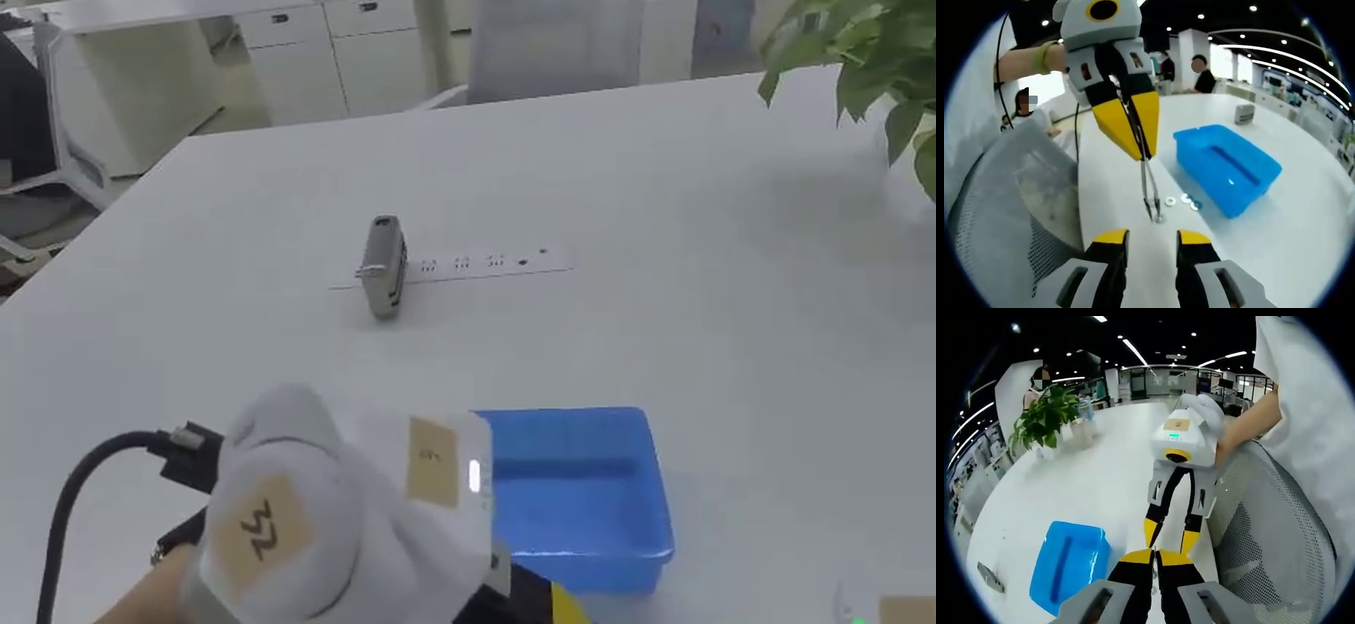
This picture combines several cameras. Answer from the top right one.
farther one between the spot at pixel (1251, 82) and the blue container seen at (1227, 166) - the spot at pixel (1251, 82)
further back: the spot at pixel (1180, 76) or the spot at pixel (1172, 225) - the spot at pixel (1180, 76)
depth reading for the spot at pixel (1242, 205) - 12.3 cm
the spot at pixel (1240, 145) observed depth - 21.7 cm
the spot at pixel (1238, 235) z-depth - 13.0 cm
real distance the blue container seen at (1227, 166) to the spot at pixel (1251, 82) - 677.7 cm
